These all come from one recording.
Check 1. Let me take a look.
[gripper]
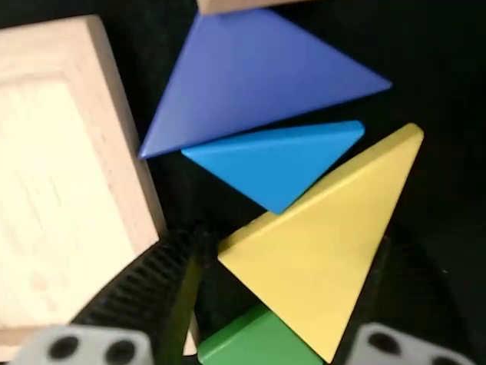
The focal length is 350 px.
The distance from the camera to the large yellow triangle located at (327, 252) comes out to twelve centimetres.
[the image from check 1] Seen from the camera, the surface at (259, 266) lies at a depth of thirteen centimetres.
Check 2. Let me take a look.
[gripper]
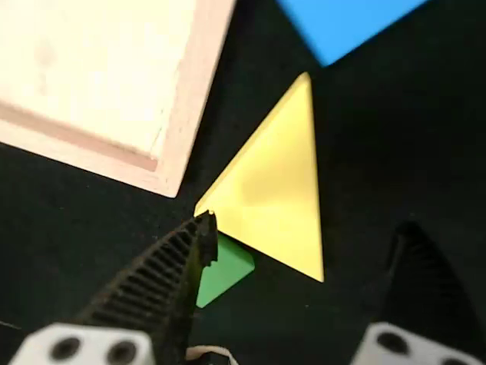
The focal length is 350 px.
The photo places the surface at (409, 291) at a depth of nine centimetres.
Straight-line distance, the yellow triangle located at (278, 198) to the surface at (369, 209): four centimetres.
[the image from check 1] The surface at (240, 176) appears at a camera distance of ten centimetres.
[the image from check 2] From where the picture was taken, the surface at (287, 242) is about fifteen centimetres away.
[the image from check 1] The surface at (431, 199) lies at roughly twelve centimetres from the camera.
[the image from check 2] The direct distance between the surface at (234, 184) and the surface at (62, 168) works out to seven centimetres.
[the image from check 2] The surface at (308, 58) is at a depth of eleven centimetres.
